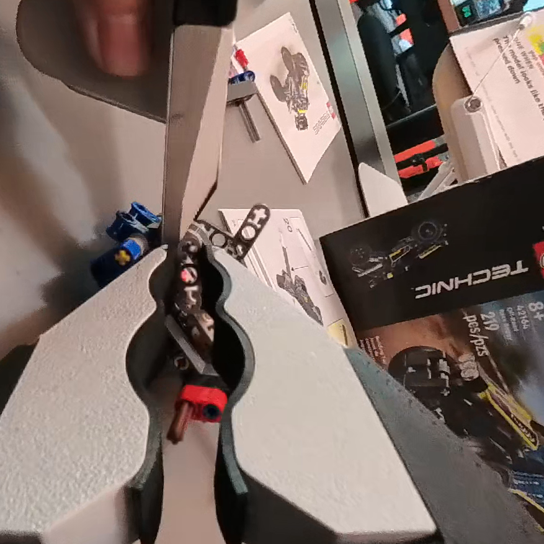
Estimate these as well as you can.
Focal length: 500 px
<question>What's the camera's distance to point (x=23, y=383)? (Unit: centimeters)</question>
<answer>Roughly 7.9 cm</answer>
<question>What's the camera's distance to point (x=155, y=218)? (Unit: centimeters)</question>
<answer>Roughly 17.3 cm</answer>
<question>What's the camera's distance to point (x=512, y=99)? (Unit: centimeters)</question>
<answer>Roughly 42.5 cm</answer>
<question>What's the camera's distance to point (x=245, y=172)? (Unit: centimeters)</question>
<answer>Roughly 29.7 cm</answer>
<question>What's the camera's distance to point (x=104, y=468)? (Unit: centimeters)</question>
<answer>Roughly 6.7 cm</answer>
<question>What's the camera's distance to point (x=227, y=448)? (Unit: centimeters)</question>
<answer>Roughly 7.3 cm</answer>
